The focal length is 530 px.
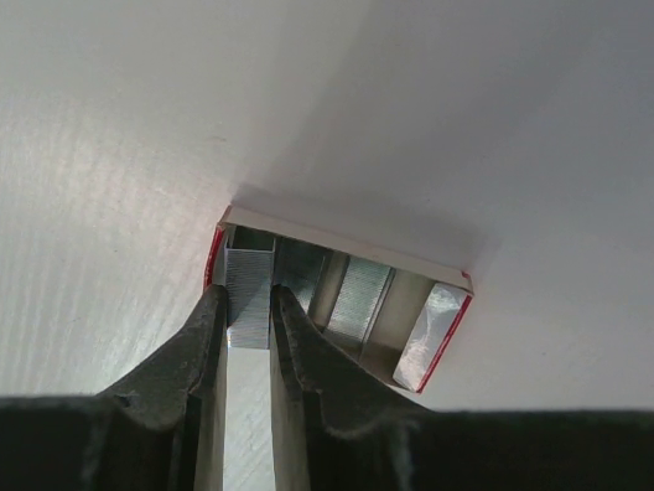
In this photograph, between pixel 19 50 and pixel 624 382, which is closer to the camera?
pixel 19 50

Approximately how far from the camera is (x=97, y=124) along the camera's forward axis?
0.449ft

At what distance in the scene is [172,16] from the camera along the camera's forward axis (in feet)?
0.397

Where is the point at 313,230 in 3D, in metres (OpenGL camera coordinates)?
(-0.004, 0.004, -0.143)

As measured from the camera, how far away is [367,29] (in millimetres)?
119

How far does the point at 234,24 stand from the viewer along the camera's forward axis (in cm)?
12.1

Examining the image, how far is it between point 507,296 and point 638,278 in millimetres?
30

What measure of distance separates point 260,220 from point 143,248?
41mm

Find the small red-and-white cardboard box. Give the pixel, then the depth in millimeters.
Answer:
(344, 248), 140 millimeters

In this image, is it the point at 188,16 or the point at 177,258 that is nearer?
the point at 188,16

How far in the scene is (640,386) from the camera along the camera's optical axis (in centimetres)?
15.8

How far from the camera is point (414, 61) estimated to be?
0.121 metres

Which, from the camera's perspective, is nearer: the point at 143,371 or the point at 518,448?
the point at 518,448

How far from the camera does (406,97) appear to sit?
0.410ft

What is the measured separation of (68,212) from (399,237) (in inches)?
3.83

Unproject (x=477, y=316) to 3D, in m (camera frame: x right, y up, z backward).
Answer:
(0.040, -0.019, -0.153)

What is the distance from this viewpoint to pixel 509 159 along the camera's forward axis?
0.426 ft

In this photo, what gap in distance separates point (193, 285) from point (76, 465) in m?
0.134
